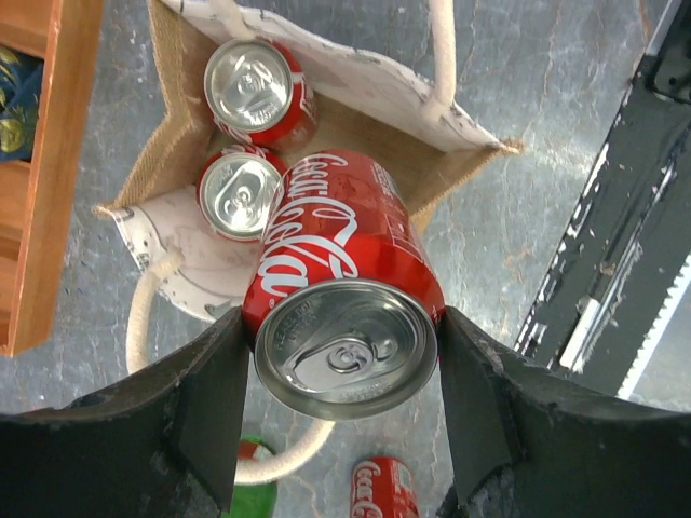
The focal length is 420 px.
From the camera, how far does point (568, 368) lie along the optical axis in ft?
1.342

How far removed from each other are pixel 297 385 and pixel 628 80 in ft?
1.272

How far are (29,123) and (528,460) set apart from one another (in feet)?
1.297

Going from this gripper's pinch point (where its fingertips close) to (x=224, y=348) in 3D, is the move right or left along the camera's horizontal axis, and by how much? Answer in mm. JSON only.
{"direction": "left", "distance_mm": 31}

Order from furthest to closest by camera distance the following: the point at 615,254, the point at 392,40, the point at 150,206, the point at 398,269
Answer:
1. the point at 615,254
2. the point at 392,40
3. the point at 150,206
4. the point at 398,269

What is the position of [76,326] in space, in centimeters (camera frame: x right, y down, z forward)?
(-27.3, 6.7, 41.3)

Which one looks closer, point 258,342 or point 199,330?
point 258,342

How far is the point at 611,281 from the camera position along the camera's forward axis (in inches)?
15.34

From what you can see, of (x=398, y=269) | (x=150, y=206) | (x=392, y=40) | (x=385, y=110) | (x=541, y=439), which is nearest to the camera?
(x=541, y=439)

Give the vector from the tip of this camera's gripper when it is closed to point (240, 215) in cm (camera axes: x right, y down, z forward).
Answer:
(-6.9, -4.7, 11.9)

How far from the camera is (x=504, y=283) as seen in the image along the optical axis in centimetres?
39.4

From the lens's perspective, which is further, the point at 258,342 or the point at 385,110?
the point at 385,110

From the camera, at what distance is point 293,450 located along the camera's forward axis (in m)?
0.207

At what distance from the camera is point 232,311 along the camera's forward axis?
0.136 meters

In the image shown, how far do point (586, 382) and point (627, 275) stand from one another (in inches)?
4.38

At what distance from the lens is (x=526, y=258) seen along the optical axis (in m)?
0.389

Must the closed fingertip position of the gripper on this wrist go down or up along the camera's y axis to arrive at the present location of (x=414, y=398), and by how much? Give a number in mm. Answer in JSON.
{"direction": "down", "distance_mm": 122}

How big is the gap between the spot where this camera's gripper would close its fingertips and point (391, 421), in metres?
0.318

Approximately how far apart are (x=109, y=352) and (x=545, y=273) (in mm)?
432

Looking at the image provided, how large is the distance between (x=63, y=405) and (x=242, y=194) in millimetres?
344

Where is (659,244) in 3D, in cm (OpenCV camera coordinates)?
(28.0, -1.3, 38.0)

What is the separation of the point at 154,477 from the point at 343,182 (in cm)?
11.2

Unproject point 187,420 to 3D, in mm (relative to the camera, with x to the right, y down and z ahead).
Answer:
(-33, 32, 84)

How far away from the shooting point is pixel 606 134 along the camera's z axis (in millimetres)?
363

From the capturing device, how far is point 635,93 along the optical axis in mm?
355

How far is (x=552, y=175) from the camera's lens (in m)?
0.372
